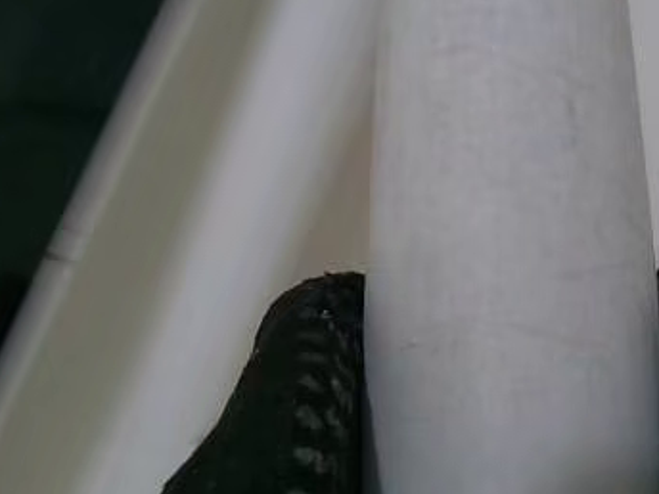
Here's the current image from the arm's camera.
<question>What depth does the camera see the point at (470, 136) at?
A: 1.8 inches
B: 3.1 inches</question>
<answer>B: 3.1 inches</answer>
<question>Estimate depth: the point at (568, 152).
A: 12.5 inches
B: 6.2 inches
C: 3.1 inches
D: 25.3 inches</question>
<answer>C: 3.1 inches</answer>
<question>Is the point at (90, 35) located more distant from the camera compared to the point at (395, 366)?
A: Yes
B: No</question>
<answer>A: Yes</answer>
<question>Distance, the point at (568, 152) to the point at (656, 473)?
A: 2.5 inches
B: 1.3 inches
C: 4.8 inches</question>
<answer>B: 1.3 inches</answer>
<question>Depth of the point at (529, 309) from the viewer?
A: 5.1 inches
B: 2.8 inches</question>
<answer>B: 2.8 inches</answer>
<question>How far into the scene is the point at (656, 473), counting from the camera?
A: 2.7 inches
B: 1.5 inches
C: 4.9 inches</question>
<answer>A: 2.7 inches</answer>
